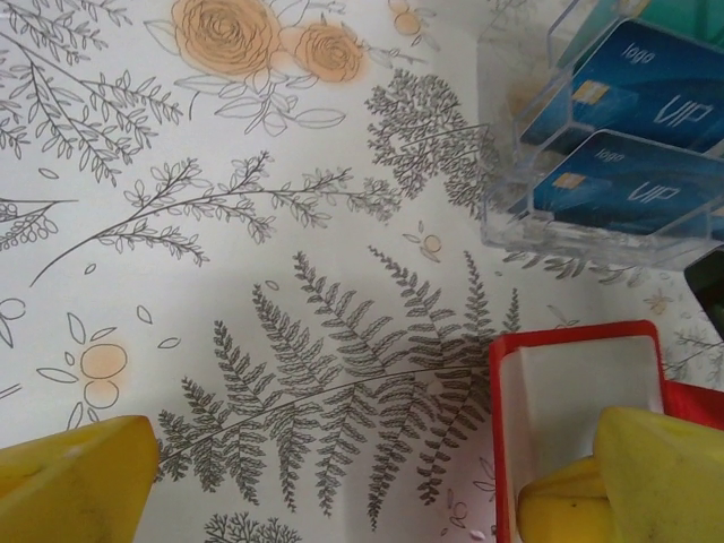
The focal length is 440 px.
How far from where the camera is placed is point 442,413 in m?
0.173

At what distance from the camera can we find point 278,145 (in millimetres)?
169

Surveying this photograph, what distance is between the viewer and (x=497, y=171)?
20.1cm

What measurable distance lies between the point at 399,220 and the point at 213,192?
73mm

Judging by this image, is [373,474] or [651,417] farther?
[373,474]

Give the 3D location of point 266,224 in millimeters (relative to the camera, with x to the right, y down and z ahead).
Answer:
(-37, -18, 162)

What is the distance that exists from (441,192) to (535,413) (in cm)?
9.9

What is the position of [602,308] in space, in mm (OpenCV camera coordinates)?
(113, 17, 208)

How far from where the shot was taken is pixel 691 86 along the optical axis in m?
0.157

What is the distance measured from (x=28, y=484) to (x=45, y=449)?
0.040 feet

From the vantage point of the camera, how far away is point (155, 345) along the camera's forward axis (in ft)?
0.471

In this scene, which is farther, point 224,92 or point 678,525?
point 224,92

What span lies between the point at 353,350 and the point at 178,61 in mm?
125

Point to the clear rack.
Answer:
[505,217]

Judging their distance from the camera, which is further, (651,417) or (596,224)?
(596,224)

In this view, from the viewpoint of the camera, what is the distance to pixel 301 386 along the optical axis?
6.17 inches

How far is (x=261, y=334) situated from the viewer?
0.509 feet

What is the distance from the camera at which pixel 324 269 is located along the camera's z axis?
0.547 feet
